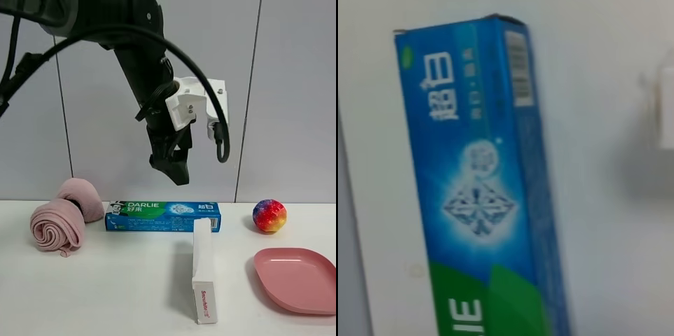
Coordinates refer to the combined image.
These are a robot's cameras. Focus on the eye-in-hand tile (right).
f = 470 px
By my estimate, the point at (489,233) is 24.2 cm from the camera.
The z-distance from the camera to the carton at (477,206) is 24.2 cm.
The range from the camera to the point at (362,35) is 28.7 cm.
From the viewpoint of this photo, the point at (627,200) is 24.0 cm away.
The camera's distance to the point at (410,207) is greater than its distance to the point at (624,150) by 6.1 cm.
The picture puts the point at (580,274) at a depth of 25.5 cm.
Seen from the camera, the point at (625,71) lies at a depth of 23.3 cm.
